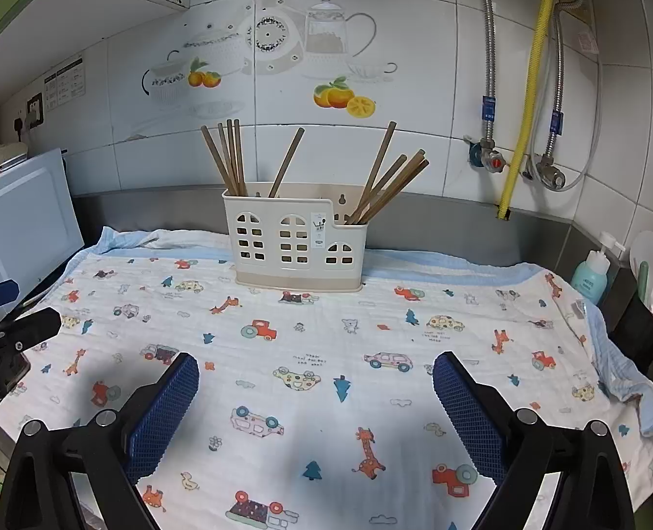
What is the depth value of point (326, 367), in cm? About 31.6 centimeters
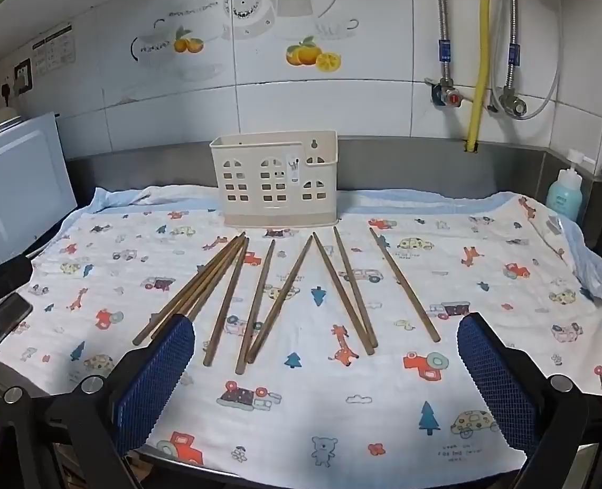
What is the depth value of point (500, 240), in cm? About 44.9 centimeters
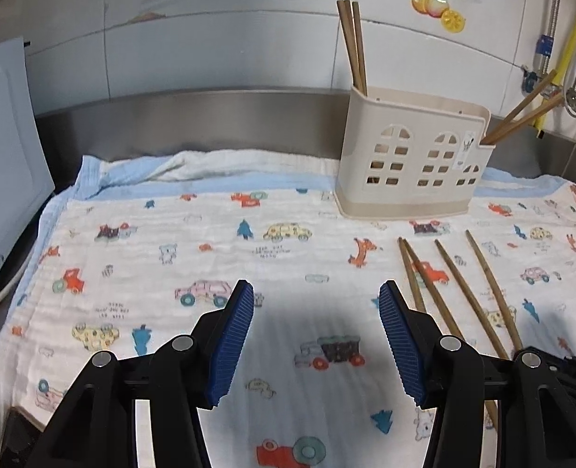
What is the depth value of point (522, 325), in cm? About 20.9 centimeters
